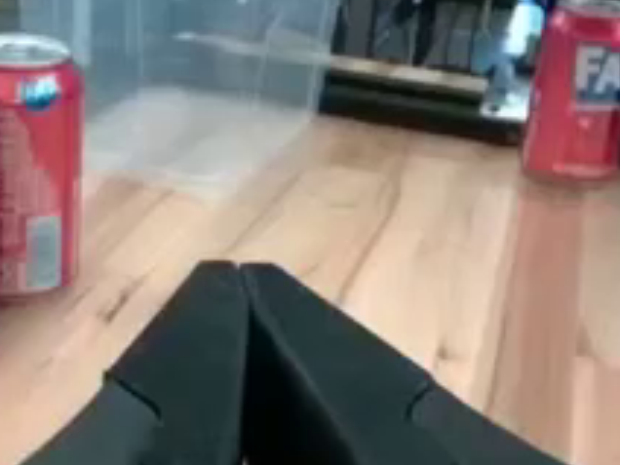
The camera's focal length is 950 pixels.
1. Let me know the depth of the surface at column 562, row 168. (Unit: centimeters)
Approximately 59.9 centimeters.
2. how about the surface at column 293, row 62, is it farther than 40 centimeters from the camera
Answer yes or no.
Yes.
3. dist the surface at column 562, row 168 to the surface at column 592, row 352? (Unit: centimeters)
Approximately 19.7 centimeters.
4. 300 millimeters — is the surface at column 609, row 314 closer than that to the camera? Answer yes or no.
No.
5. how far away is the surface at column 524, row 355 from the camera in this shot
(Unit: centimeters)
Approximately 42.0 centimeters.
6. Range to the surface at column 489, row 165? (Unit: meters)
Approximately 0.594 meters.
